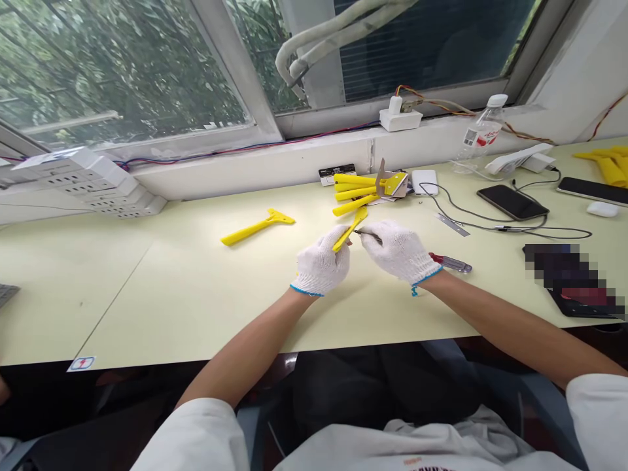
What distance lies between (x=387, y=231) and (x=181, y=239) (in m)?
0.578

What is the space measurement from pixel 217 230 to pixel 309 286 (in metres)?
0.420

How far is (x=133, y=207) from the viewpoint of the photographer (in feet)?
2.331

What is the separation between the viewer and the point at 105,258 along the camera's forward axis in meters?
0.601

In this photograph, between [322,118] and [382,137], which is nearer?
[382,137]

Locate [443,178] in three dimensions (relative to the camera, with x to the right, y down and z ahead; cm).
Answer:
(37.3, -21.5, 55.8)

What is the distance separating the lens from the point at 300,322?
372mm

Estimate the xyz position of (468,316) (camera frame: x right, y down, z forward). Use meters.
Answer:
(0.222, 0.155, 0.274)

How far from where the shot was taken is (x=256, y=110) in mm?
558

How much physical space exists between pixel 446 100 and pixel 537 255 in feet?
1.815

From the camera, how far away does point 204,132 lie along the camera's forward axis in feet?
2.050

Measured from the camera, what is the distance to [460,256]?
393 millimetres

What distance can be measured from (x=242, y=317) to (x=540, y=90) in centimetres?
105.8

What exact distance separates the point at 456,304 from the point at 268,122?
69.6 cm

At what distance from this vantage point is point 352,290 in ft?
1.268

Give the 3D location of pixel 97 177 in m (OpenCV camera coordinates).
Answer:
(-0.551, -0.196, 0.602)

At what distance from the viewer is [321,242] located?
1.087 ft

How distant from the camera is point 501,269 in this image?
357 mm

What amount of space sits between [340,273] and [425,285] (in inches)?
5.08
